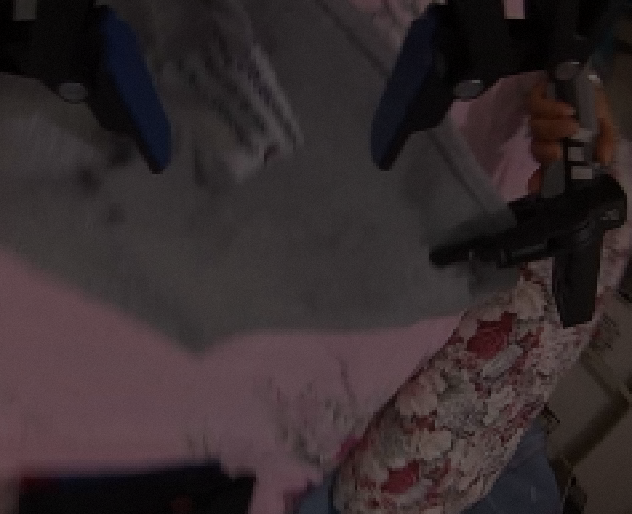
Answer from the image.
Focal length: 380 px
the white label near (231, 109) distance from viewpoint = 171 mm
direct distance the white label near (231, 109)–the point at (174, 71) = 35 mm
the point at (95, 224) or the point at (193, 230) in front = the point at (95, 224)
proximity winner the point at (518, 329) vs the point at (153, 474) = the point at (153, 474)
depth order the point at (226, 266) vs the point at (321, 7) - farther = the point at (226, 266)
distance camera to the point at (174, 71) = 146 mm
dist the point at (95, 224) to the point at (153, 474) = 269 mm
